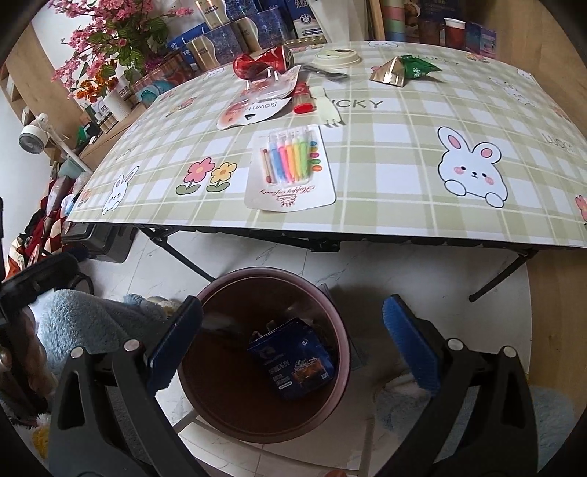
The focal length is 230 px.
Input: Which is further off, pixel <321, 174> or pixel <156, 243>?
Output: Probably pixel <156, 243>.
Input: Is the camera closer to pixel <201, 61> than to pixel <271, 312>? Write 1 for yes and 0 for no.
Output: 0
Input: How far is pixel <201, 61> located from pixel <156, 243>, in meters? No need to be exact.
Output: Roughly 0.76 m in a straight line.
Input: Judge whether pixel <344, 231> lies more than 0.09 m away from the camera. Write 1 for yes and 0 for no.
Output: 1
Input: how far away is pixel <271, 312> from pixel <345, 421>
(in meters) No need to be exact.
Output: The distance is about 0.37 m.
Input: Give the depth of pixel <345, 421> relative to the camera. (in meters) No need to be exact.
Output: Depth: 0.43 m.
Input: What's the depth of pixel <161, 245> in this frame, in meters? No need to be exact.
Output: The depth is 0.48 m.
